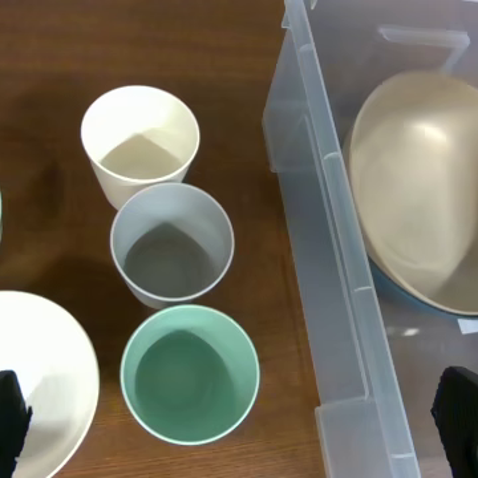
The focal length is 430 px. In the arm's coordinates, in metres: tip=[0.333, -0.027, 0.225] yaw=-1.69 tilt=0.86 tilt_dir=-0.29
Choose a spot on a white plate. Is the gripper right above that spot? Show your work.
White plate: pixel (1, 331)
Spot straight below the gripper: (169, 408)
Gap right in the picture ≈ -0.115 m
Gap up in the picture ≈ 0.046 m
Picture right, in the arm's axes = (cos(yaw), sin(yaw)) = (cos(-1.69), sin(-1.69)) = (-0.119, -0.993)
Picture up, in the arm's axes = (-sin(yaw), cos(yaw)) = (0.993, -0.119)
Move = gap right × picture right + gap up × picture up = -0.115 × (-0.119, -0.993) + 0.046 × (0.993, -0.119) = (0.059, 0.109) m
Target = tip + move = (0.333, -0.027) + (0.059, 0.109) = (0.392, 0.082) m
Distance to move = √(0.059² + 0.109²) = 0.124 m
Lined up (within 0.02 m)? 0.124 ≥ 0.02, so no
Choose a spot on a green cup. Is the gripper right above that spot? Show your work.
Green cup: pixel (190, 369)
Spot straight below the gripper: (169, 408)
Gap right in the picture ≈ 0.013 m
Gap up in the picture ≈ 0.027 m
Picture right, in the arm's axes = (cos(yaw), sin(yaw)) = (cos(-1.69), sin(-1.69)) = (-0.119, -0.993)
Picture up, in the arm's axes = (-sin(yaw), cos(yaw)) = (0.993, -0.119)
Move = gap right × picture right + gap up × picture up = 0.013 × (-0.119, -0.993) + 0.027 × (0.993, -0.119) = (0.025, -0.016) m
Target = tip + move = (0.333, -0.027) + (0.025, -0.016) = (0.358, -0.043) m
Distance to move = √(0.025² + (-0.016)²) = 0.030 m
Lined up (within 0.02 m)? 0.030 ≥ 0.02, so no
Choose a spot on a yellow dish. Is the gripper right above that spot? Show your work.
Yellow dish: pixel (444, 174)
Spot straight below the gripper: (169, 408)
Gap right in the picture ≈ 0.244 m
Gap up in the picture ≈ 0.210 m
Picture right, in the arm's axes = (cos(yaw), sin(yaw)) = (cos(-1.69), sin(-1.69)) = (-0.119, -0.993)
Picture up, in the arm's axes = (-sin(yaw), cos(yaw)) = (0.993, -0.119)
Move = gap right × picture right + gap up × picture up = 0.244 × (-0.119, -0.993) + 0.210 × (0.993, -0.119) = (0.179, -0.267) m
Target = tip + move = (0.333, -0.027) + (0.179, -0.267) = (0.512, -0.294) m
Distance to move = √(0.179² + (-0.267)²) = 0.321 m
Lined up (within 0.02 m)? 0.321 ≥ 0.02, so no
